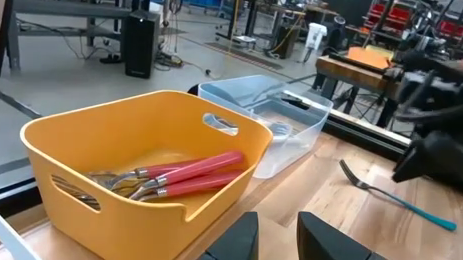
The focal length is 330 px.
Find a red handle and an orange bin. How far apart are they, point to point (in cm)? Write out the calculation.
Red handle: pixel (212, 163), depth ≈ 34.7 cm
Orange bin: pixel (141, 131), depth ≈ 35.6 cm
Gap across the image ≈ 8.7 cm
Depth gap = 35.6 - 34.7 = 0.9 cm
Total distance = sqrt(gap across the image^2 + depth gap^2) = sqrt(8.7^2 + 0.9^2) = 8.7 cm
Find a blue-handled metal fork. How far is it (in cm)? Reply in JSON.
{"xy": [447, 224], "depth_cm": 42.6}
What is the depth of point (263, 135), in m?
0.35
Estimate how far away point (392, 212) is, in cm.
42.4
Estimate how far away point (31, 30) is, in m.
2.99
